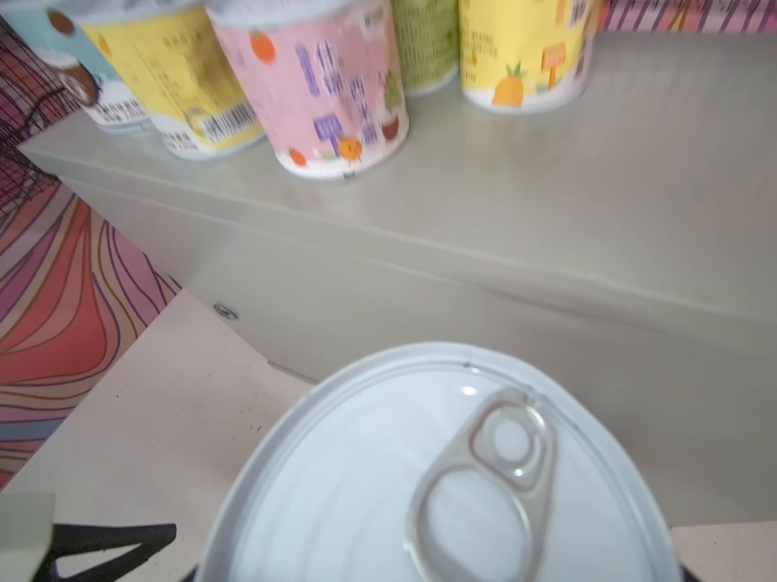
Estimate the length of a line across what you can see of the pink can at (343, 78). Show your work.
Actual size ≈ 6.8 cm
Edge pixels: (246, 93), (399, 70)
Apparent size = √((399 - 246)² + (93 - 70)²) = 155 px
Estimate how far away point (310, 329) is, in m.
0.286
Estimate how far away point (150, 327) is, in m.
0.578
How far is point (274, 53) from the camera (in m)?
0.123
